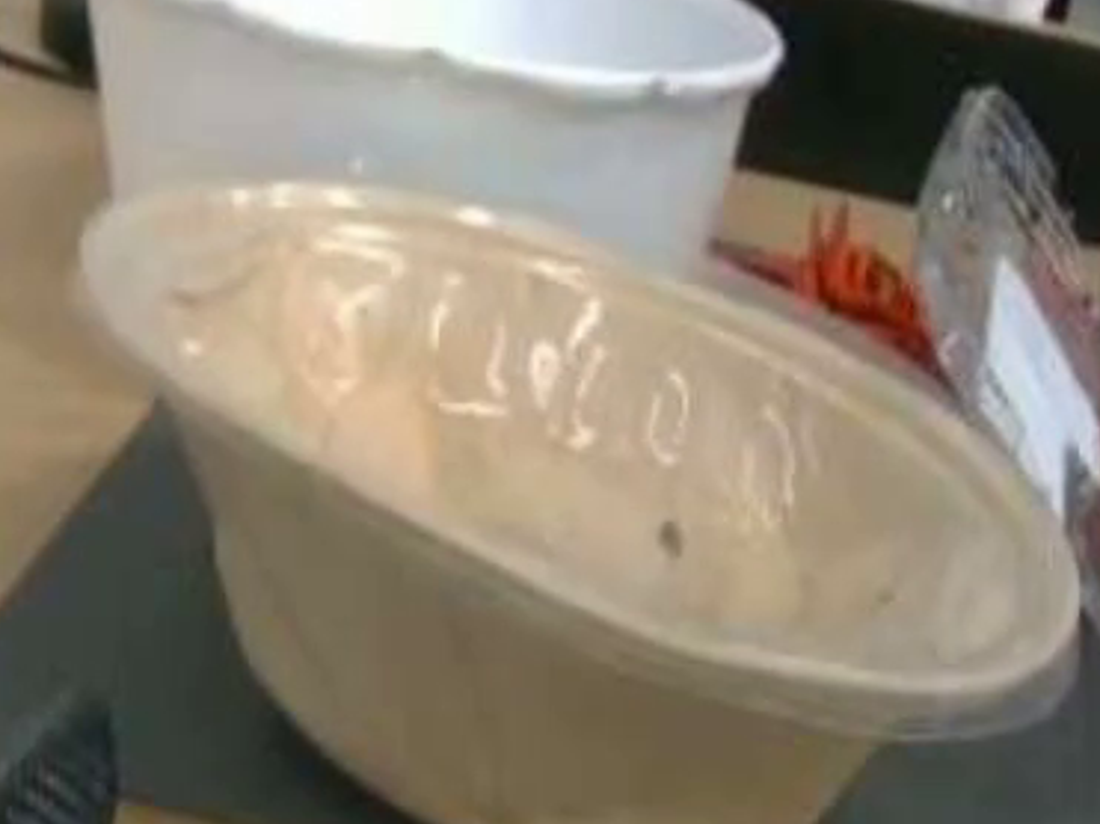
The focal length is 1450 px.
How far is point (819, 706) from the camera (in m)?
0.212
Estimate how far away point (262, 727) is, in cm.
28.8
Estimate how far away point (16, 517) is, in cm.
33.6
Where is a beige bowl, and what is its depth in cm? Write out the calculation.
Location: (567, 609)
Endpoints: (179, 414), (1013, 725)
Apparent size = √((1013 − 179)² + (725 − 414)²) = 890 px
Actual size ≈ 13.6 cm
Distance = focal length × actual size ÷ apparent size = 1450 × 13.6 ÷ 890 = 22.2 cm
